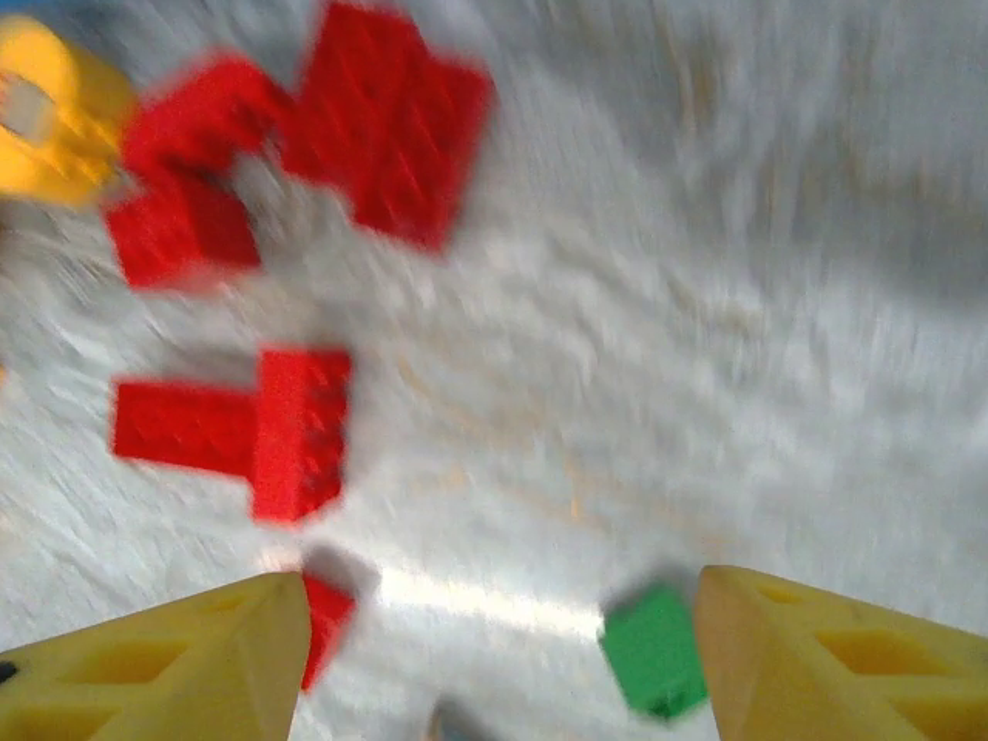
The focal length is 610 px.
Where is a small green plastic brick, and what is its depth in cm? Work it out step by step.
Location: (646, 641)
Edge pixels: (633, 604), (684, 711)
Apparent span = sqrt((684 - 633)**2 + (711 - 604)**2) = 119 px
Real span ~ 3.9 cm
Depth = focal length * real span / apparent span = 610 * 3.9 / 119 = 20.0 cm
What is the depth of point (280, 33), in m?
0.23
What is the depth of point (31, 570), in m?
0.27
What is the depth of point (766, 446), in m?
0.21
